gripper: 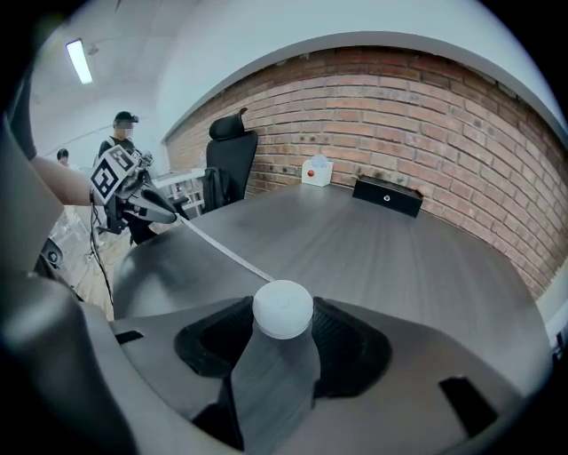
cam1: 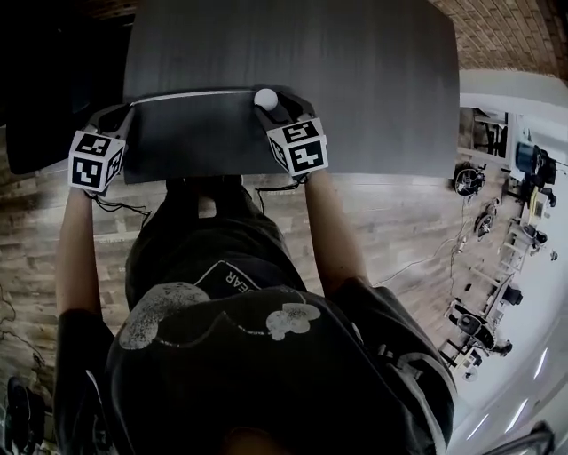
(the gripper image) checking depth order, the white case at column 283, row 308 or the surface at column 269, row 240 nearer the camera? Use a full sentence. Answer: Measured from the camera, the closer of the white case at column 283, row 308 and the surface at column 269, row 240 is the white case at column 283, row 308.
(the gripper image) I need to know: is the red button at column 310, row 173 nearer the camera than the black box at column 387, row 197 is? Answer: no
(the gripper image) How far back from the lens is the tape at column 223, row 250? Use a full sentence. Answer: Measured from the camera, the tape at column 223, row 250 is 8.5 in away.
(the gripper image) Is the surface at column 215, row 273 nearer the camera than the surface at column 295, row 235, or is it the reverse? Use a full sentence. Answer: Depth-wise, of the surface at column 215, row 273 and the surface at column 295, row 235, the nearer is the surface at column 215, row 273.
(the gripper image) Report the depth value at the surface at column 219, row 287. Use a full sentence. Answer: The depth of the surface at column 219, row 287 is 6.1 in.
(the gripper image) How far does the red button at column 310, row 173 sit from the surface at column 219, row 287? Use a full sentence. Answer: From the surface at column 219, row 287 to the red button at column 310, row 173 it is 21.9 in.
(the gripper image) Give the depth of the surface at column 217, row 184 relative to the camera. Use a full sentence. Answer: The depth of the surface at column 217, row 184 is 26.9 in.
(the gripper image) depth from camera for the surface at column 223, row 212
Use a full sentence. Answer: Looking through the camera, the surface at column 223, row 212 is about 13.3 in away.
